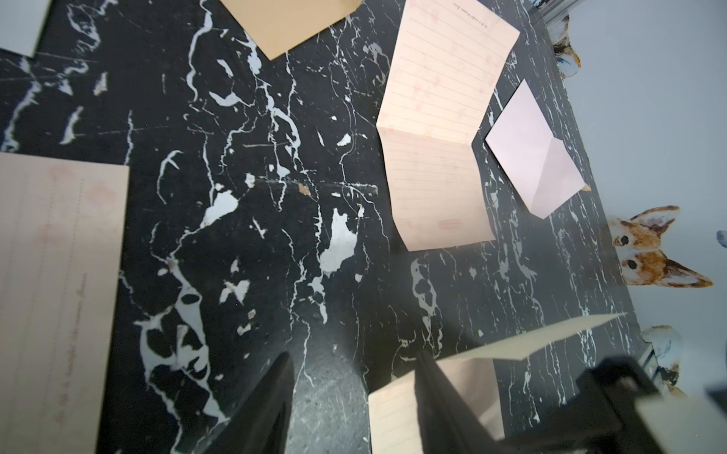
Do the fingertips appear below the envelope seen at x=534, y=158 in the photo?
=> Yes.
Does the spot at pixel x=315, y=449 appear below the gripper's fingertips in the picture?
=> Yes.
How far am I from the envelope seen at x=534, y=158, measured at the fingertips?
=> 41.0 cm.
